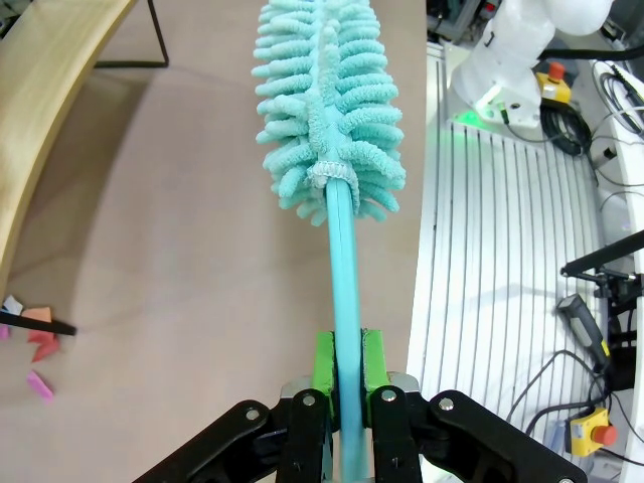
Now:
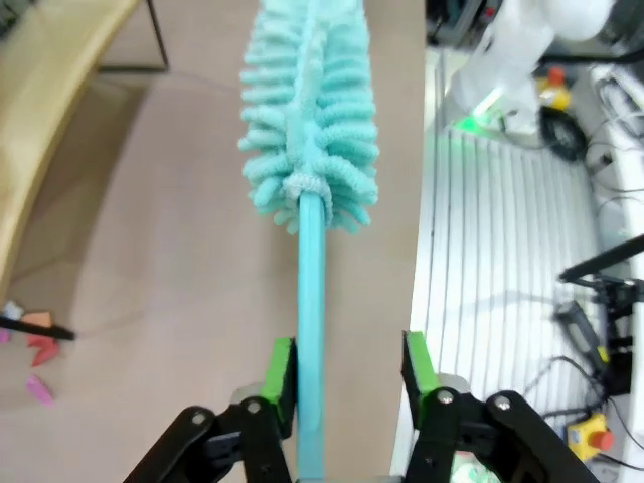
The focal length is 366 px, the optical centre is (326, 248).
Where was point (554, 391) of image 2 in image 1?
[557, 386]
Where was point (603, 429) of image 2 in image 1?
[606, 423]
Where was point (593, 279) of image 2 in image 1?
[596, 273]
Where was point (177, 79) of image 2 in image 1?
[177, 75]
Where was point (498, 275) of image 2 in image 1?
[501, 269]
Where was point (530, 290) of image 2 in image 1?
[533, 284]
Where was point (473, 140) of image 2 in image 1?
[476, 133]
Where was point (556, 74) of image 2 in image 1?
[558, 69]
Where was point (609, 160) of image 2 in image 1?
[613, 154]
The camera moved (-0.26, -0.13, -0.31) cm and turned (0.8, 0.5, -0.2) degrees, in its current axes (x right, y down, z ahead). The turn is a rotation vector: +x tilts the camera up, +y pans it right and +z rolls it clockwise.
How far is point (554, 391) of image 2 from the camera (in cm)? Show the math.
Same point in image 1: (557, 386)
Lens distortion: too large to triangulate
Depth ≈ 54.4 cm
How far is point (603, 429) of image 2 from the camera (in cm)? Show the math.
Same point in image 1: (606, 423)
Lens distortion: too large to triangulate
Depth ≈ 46.8 cm
